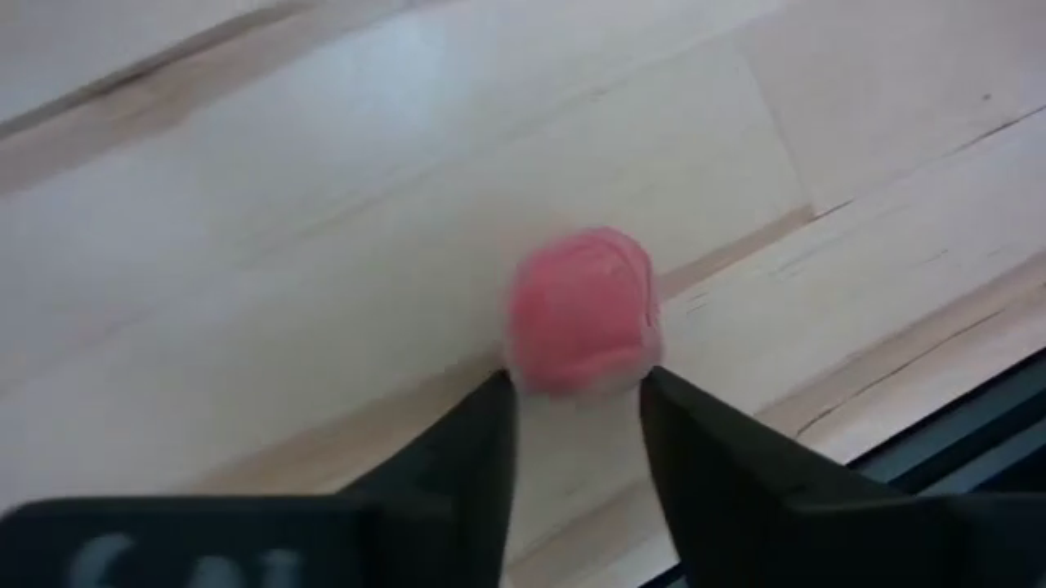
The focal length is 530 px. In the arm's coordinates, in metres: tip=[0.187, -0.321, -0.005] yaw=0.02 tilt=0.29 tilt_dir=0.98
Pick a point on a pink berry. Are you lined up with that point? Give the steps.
Pink berry: pixel (582, 311)
Going straight down, the gripper lands at: (577, 391)
Offset right in the image ≈ 0.000 m
Offset up in the image ≈ 0.016 m
Image right, in the arm's axes = (cos(yaw), sin(yaw)) = (cos(0.02), sin(0.02)) = (1.000, 0.020)
Image up, in the arm's axes = (-sin(yaw), cos(yaw)) = (-0.020, 1.000)
Move = offset right · image right + offset up · image up = 0.000 · (1.000, 0.020) + 0.016 · (-0.020, 1.000) = (0.000, 0.016) m
New position = tip + move = (0.187, -0.321) + (0.000, 0.016) = (0.187, -0.305) m
Length of the move = √(0.000² + 0.016²) = 0.016 m
Lined up (within 0.02 m)? 0.016 < 0.02, so yes
